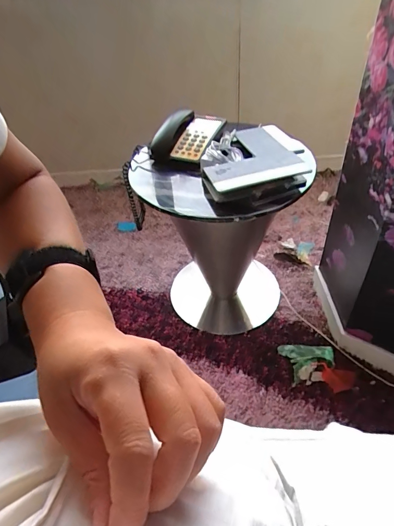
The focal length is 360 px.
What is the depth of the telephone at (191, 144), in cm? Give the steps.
Edge pixels: (191, 110), (159, 167)
Actual size parallel to the image plane: about 18.0 cm
Apparent size = sqrt((191 - 159)^2 + (167 - 110)^2) = 65 px
Distance = focal length * actual size / apparent size = 360 * 18.0 / 65 = 99.7 cm
